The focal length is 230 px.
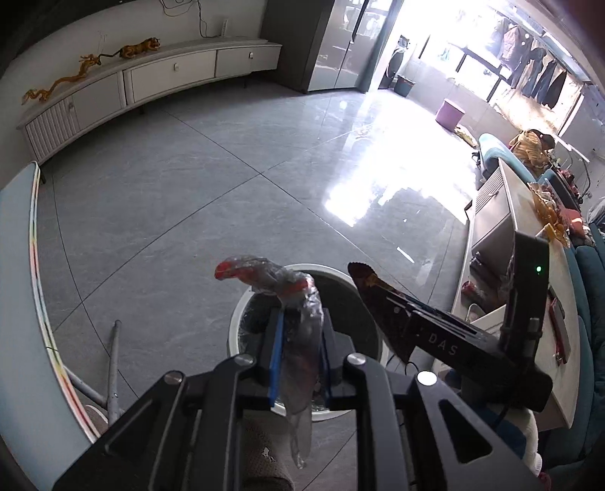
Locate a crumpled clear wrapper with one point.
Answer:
(299, 329)

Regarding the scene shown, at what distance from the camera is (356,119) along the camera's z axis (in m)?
1.459

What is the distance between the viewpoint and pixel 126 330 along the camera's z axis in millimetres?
470

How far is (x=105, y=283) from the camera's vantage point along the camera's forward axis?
0.514 m

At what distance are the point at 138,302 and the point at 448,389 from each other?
0.684 m

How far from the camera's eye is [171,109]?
1061 millimetres

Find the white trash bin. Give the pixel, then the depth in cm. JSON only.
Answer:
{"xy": [242, 321], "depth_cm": 32.8}

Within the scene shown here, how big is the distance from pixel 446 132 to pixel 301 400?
3203mm

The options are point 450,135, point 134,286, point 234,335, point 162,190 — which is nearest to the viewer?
point 234,335

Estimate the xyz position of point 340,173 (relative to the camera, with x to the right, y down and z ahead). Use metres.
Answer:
(0.191, -0.370, 1.013)

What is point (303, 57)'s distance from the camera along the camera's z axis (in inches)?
50.37

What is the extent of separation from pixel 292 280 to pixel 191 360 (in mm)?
508

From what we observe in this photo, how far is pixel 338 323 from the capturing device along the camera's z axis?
452mm

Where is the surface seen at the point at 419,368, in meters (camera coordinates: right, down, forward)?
(0.378, 0.359, 0.599)

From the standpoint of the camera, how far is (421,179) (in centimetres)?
121.2

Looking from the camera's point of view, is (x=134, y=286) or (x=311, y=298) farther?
(x=134, y=286)

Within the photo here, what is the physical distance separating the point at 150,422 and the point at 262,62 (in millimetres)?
1961

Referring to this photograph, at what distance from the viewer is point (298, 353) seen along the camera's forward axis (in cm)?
10.4

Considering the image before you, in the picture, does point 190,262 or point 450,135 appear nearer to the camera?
point 190,262
